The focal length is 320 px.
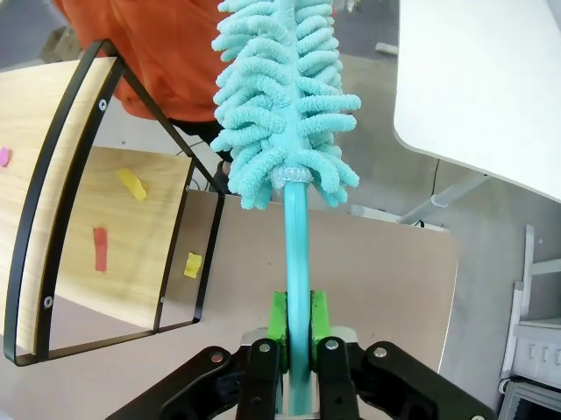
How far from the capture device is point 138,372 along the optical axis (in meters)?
0.448

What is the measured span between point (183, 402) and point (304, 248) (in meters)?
0.072

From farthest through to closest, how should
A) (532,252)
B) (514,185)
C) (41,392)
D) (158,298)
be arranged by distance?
(514,185)
(532,252)
(41,392)
(158,298)

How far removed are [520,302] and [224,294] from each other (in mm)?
1458

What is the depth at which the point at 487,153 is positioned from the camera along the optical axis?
1.649 feet

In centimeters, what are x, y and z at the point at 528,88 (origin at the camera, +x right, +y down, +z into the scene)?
(58.7, -30.3, 53.3)

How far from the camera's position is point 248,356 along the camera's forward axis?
3.88 inches

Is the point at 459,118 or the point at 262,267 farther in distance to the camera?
the point at 459,118

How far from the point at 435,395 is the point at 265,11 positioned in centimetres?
16.3

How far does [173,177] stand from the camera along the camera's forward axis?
0.343 metres

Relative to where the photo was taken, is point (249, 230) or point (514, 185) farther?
point (514, 185)

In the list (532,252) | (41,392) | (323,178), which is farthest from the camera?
(532,252)

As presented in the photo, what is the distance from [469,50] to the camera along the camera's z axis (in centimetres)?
56.0

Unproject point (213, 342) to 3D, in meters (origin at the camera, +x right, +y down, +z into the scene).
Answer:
(-0.102, 0.194, 0.455)

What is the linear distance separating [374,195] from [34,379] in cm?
135.7

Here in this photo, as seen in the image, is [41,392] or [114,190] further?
[41,392]

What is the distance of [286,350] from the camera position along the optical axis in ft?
0.373

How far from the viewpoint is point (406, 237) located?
0.475 m

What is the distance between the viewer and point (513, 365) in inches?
43.35

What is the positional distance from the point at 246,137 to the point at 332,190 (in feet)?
0.131

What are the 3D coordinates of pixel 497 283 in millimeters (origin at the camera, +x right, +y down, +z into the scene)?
(1018, 312, 1205)

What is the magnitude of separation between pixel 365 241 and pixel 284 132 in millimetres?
388

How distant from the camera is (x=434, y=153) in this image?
50.8 cm
